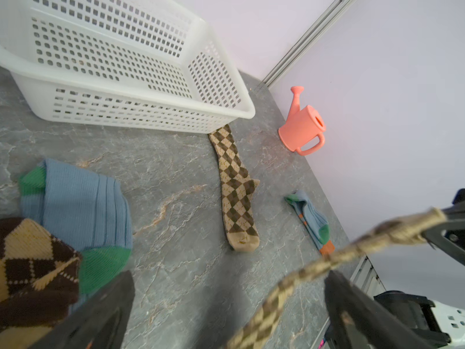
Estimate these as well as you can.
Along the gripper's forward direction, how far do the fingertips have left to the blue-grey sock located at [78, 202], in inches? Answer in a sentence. Looking down the gripper's axis, the fingertips are behind the blue-grey sock located at [78, 202] by 4.2 in.
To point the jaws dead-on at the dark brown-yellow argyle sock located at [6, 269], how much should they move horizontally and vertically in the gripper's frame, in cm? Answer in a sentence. It's 18.0 cm to the left and 5.2 cm down in the gripper's frame.
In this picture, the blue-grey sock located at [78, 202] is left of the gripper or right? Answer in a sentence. With respect to the fingers, the blue-grey sock located at [78, 202] is located on the left.
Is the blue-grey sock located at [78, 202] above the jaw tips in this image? Yes.
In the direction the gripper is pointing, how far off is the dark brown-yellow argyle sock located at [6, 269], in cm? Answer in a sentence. In the gripper's forward direction, the gap from the tips to the dark brown-yellow argyle sock located at [6, 269] measures 4.8 cm.
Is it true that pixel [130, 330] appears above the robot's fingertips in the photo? No.
